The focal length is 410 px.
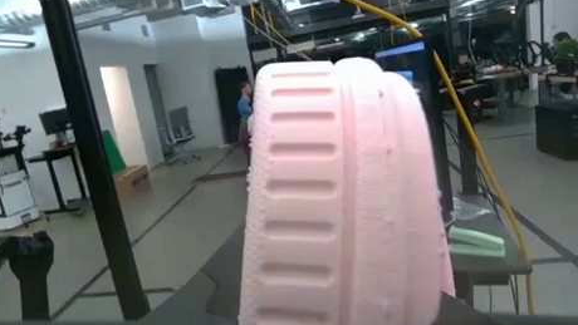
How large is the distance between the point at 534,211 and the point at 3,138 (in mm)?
6824

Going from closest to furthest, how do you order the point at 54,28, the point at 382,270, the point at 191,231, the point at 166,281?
the point at 382,270 → the point at 54,28 → the point at 166,281 → the point at 191,231

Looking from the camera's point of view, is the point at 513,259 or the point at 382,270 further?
the point at 513,259

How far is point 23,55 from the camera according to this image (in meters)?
5.736

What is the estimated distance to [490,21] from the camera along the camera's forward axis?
21.734 ft

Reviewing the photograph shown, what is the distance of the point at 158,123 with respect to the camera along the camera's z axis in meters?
6.827

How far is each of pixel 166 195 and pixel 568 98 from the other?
547.9 centimetres

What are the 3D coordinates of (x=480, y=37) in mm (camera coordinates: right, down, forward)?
(3001, -1981, 6692)

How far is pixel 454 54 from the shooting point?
689.0 cm

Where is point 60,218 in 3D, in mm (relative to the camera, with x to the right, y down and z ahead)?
(-3469, 861, 5905)

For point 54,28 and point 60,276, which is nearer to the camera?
point 54,28

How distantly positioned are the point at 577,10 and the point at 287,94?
7313 mm

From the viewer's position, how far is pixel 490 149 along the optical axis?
5.728m

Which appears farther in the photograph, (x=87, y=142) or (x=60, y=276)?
(x=60, y=276)

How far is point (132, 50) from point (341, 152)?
7.291 meters

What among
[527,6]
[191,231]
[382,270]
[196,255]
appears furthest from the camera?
[527,6]

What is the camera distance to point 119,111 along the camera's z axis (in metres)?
6.684

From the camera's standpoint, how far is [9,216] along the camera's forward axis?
5.883 meters

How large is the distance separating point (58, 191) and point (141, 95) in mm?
2039

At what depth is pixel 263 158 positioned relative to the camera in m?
0.068

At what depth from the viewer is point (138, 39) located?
6602 mm

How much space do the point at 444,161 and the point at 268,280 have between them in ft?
2.968

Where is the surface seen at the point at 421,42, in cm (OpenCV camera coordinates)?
(27.0, -24.8, 86.5)
